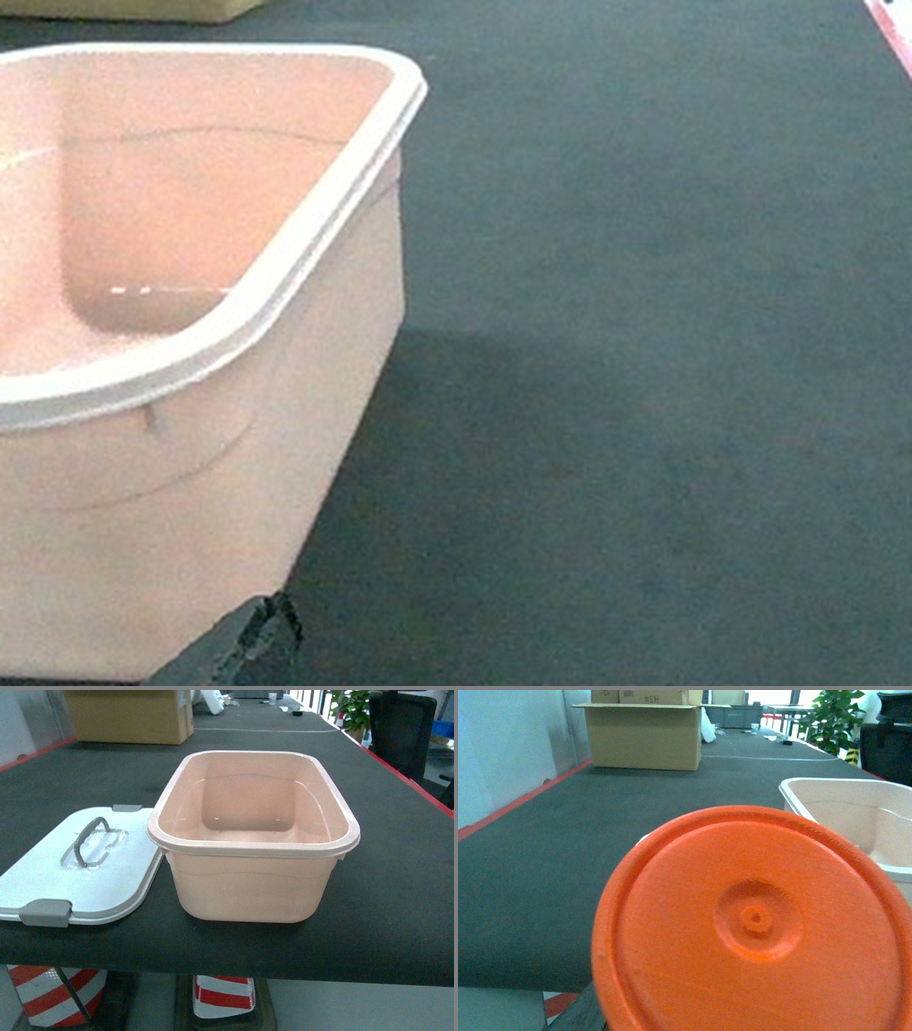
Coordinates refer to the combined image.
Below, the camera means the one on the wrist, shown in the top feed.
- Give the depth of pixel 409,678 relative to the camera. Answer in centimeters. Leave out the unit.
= 39.1
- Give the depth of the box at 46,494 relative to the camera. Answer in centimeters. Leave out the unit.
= 32.4
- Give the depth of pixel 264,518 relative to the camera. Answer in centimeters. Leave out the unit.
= 38.6
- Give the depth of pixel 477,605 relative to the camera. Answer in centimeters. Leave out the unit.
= 41.9
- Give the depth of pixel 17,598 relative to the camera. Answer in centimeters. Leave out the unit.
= 35.9
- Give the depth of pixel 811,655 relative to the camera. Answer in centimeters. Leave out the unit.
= 37.9
